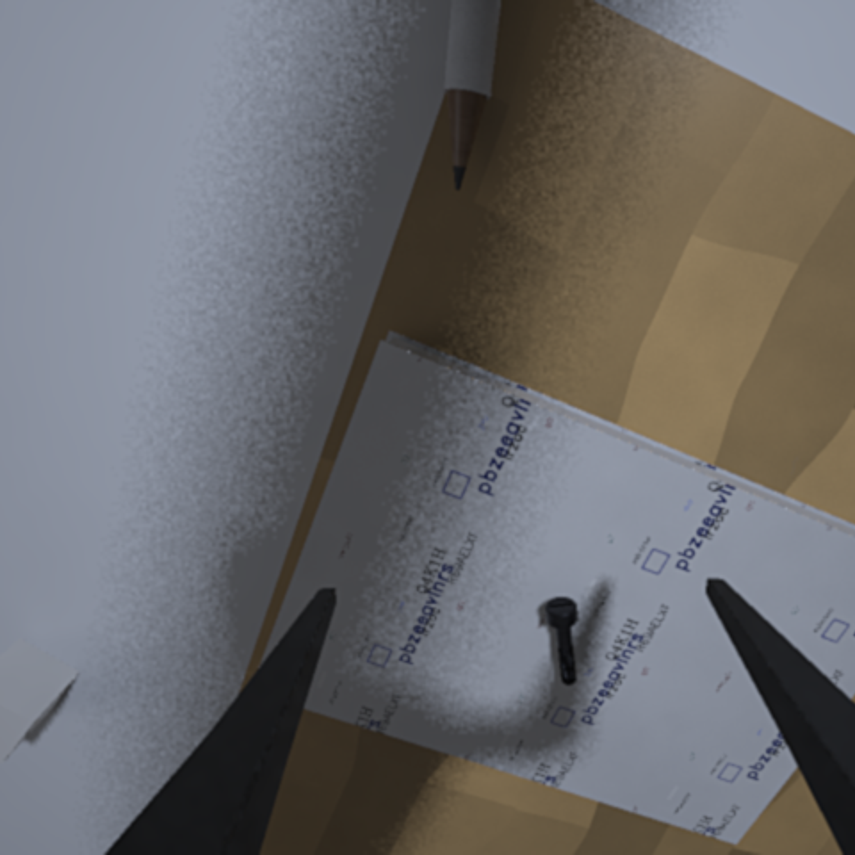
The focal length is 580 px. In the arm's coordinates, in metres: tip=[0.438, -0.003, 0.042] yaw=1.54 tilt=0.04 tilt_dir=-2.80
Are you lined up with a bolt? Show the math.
Bolt: pixel (563, 620)
Going straight down, the gripper lands at: (513, 500)
Gap right in the picture ~ 0.017 m
Gap up in the picture ~ -0.040 m
Picture right, in the arm's axes = (cos(yaw), sin(yaw)) = (cos(1.54), sin(1.54)) = (0.031, 1.000)
Picture up, in the arm's axes = (-sin(yaw), cos(yaw)) = (-1.000, 0.031)
Move = gap right * picture right + gap up * picture up = 0.017 * (0.031, 1.000) + (-0.040) * (-1.000, 0.031) = (0.041, 0.016) m
Goal = tip + move = (0.438, -0.003) + (0.041, 0.016) = (0.479, 0.013) m
Distance to move = sqrt(0.041**2 + 0.016**2) = 0.044 m
Lined up (within 0.02 m)? 0.044 >= 0.02, so no
